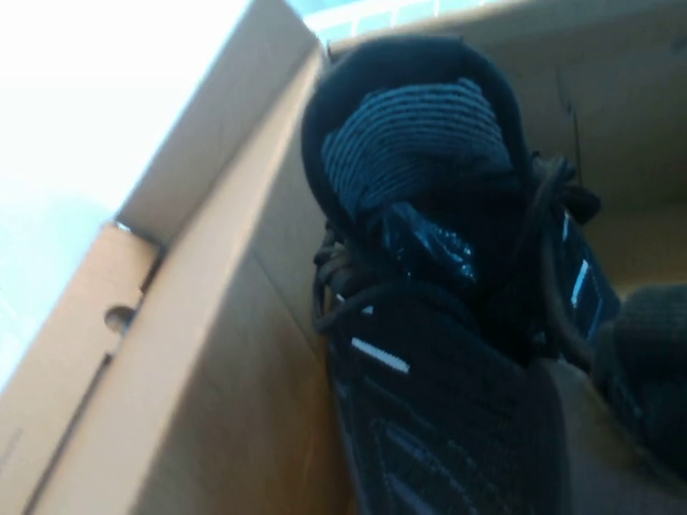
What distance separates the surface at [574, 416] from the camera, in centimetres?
8.6 centimetres.
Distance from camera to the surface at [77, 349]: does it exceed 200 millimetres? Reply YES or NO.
YES.
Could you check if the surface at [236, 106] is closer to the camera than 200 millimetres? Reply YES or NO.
NO.
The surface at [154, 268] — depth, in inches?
13.6 inches.
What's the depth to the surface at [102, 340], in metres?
0.317 metres.
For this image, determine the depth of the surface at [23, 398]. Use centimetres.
29.3 centimetres.
